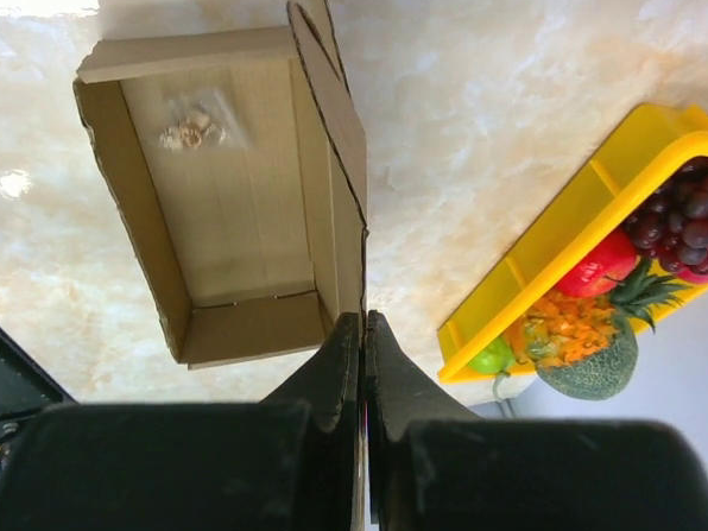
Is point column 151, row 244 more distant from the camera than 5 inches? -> yes
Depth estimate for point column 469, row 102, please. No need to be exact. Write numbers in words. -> twelve inches
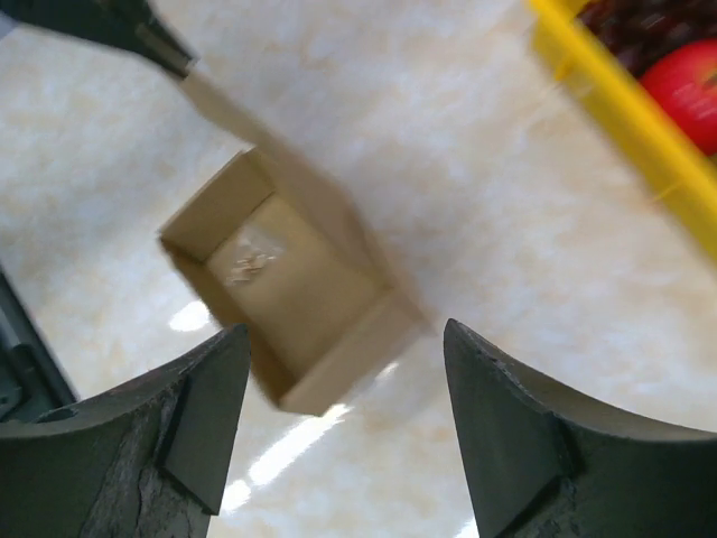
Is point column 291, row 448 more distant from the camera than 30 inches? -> no
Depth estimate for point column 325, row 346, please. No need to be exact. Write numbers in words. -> thirteen inches
